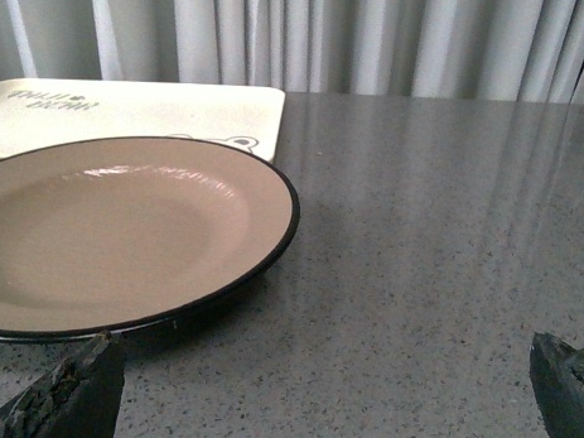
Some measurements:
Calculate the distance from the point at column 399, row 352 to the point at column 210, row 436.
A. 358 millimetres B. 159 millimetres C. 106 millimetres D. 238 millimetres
C
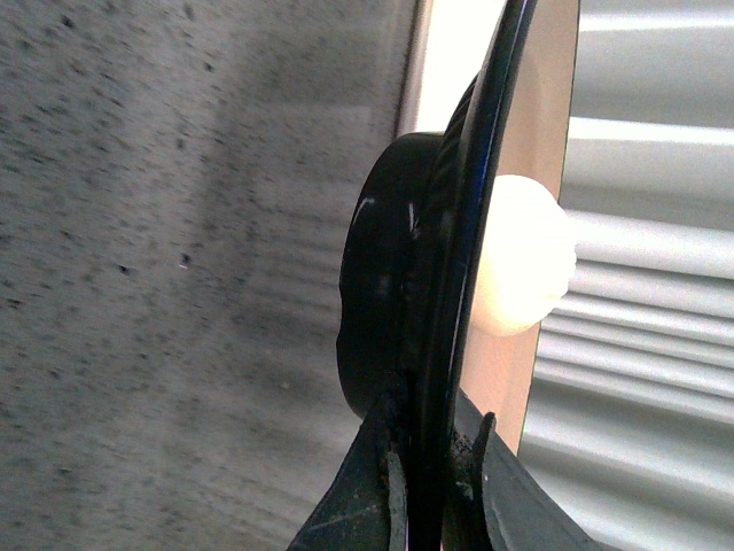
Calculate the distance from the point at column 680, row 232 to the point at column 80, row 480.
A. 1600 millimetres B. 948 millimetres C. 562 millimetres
C
